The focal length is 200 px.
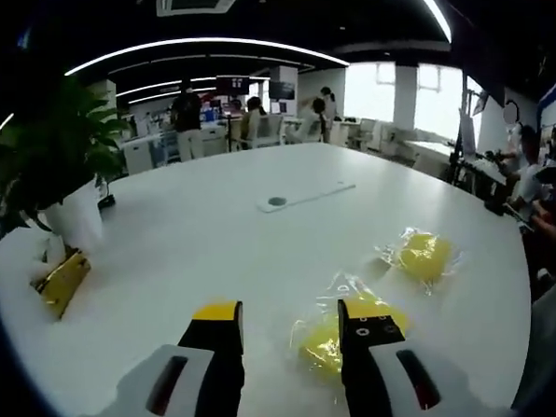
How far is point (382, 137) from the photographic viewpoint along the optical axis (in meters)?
4.31

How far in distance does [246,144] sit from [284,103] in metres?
1.60

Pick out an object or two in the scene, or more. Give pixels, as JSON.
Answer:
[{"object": "small yellow box", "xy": [60, 281]}]

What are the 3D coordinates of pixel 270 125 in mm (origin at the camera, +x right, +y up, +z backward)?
(-113, 1081, -2423)

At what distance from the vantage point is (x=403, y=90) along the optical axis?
3.54m

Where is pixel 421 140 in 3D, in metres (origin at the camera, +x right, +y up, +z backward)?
(3.307, 1.608, -3.515)

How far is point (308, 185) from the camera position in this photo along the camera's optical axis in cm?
53.3

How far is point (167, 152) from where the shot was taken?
2529 millimetres

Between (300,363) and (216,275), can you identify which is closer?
(300,363)

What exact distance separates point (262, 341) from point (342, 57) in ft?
20.21

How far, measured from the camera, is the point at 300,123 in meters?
2.96

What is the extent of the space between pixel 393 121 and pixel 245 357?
18.015 ft

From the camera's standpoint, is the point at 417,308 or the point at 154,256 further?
the point at 154,256

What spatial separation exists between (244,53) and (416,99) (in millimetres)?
4625

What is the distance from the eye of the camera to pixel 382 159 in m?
0.84

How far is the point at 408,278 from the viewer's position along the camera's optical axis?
0.742ft

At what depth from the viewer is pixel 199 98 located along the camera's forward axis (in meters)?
2.24

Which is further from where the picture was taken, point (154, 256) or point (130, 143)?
point (130, 143)
